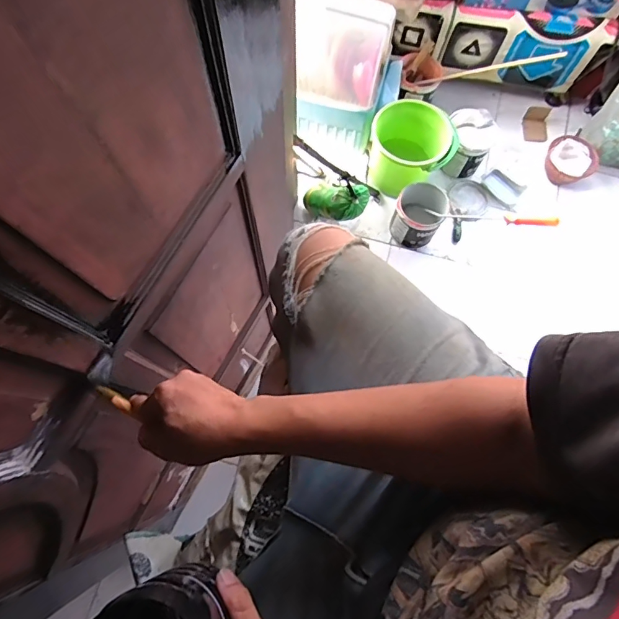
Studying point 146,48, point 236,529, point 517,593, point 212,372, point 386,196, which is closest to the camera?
point 517,593

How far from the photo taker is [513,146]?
1.836 metres

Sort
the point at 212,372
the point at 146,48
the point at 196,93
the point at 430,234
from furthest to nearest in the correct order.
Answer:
the point at 430,234, the point at 212,372, the point at 196,93, the point at 146,48

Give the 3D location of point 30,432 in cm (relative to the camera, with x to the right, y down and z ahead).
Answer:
(-26.5, 11.7, 42.5)

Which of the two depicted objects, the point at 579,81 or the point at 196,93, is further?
the point at 579,81

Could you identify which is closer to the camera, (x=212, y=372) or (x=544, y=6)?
(x=212, y=372)

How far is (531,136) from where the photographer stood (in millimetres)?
1867

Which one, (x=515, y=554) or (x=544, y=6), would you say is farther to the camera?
(x=544, y=6)

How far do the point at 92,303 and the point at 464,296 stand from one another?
4.911ft

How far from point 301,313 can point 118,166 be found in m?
0.223

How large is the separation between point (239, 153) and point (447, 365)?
13.83 inches

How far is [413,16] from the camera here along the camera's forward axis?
1659 millimetres

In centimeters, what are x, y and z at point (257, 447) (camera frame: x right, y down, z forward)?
(-4.1, 10.8, 34.9)

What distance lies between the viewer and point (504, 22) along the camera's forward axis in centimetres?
164.4

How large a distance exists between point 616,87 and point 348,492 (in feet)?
6.506

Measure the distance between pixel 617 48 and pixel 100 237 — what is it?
2.030 meters

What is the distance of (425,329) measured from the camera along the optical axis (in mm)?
433

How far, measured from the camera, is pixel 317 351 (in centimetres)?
45.6

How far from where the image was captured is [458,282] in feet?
5.454

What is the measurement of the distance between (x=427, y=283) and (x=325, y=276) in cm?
129.0

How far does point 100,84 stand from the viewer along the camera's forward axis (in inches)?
11.84

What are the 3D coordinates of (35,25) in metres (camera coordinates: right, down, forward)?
(-0.149, -0.155, 0.244)

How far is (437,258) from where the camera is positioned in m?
1.633
